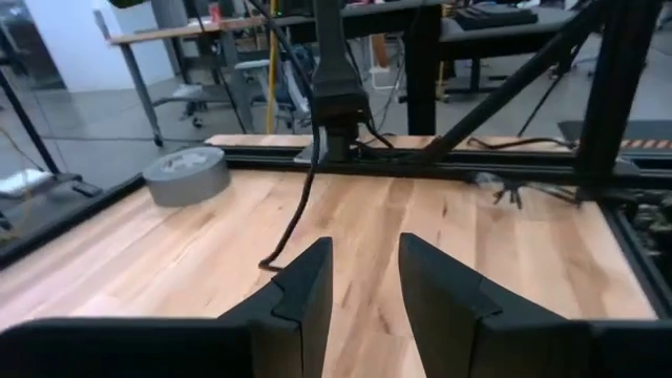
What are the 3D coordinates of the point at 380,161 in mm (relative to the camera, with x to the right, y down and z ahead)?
(69, -50, 556)

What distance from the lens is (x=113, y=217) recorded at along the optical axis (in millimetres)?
538

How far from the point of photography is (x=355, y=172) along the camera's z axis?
0.566m

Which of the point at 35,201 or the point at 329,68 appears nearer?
the point at 329,68

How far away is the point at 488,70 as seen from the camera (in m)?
3.395

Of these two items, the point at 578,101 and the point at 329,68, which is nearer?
the point at 329,68

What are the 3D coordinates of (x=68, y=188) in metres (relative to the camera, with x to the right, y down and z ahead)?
(-1.979, -0.026, 2.468)

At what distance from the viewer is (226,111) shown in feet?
12.337

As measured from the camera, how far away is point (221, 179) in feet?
1.883

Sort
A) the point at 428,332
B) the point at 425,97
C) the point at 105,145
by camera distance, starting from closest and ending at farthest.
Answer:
the point at 428,332, the point at 425,97, the point at 105,145

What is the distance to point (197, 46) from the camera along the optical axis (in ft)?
10.596

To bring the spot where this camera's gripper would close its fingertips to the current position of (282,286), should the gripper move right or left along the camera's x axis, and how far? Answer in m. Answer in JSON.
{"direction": "left", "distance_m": 0.021}

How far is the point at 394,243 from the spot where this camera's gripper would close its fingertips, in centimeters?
30.2

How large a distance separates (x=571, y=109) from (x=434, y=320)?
3.269 meters

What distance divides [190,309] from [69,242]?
0.924ft

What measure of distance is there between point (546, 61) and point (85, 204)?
70.1 centimetres

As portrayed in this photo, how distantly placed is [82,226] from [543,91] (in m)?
3.612

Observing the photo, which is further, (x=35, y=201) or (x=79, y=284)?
(x=35, y=201)

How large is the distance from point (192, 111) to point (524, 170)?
3.813 meters

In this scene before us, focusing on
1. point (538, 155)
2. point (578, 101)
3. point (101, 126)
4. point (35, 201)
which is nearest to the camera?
point (538, 155)

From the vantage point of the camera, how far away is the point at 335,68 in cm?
50.9

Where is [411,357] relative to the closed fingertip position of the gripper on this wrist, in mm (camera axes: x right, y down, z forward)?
(48, 114, 163)

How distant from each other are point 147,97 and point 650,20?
3467 mm

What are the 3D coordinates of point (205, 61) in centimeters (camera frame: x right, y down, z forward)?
(-128.0, -125.5, 324.9)

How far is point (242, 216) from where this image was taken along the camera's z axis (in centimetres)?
49.6

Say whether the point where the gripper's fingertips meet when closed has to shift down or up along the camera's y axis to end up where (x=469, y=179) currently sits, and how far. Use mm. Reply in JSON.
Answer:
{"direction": "up", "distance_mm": 38}

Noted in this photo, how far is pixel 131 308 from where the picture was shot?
357 millimetres
